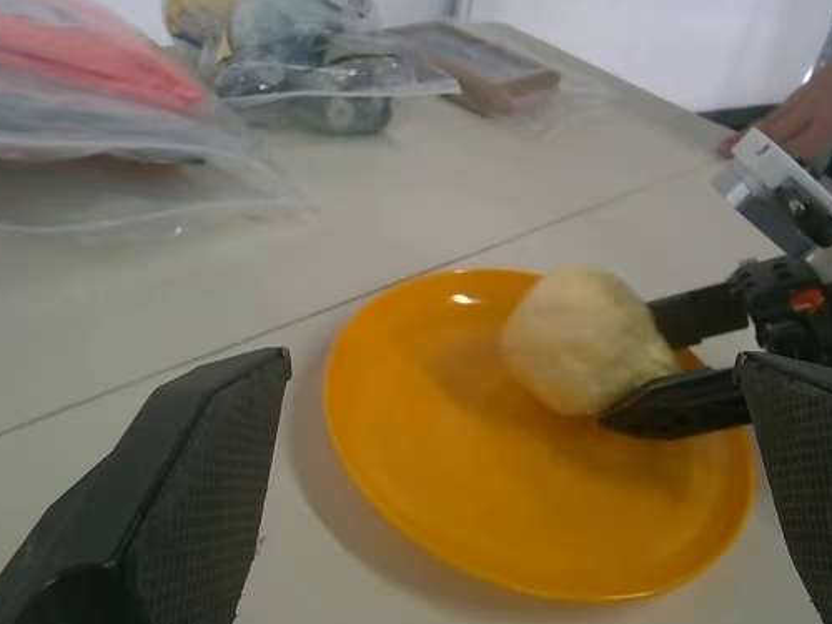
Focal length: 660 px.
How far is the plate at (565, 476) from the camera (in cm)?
28.9
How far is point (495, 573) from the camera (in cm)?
24.0
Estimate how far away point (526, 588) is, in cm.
23.4
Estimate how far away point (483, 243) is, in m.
0.448
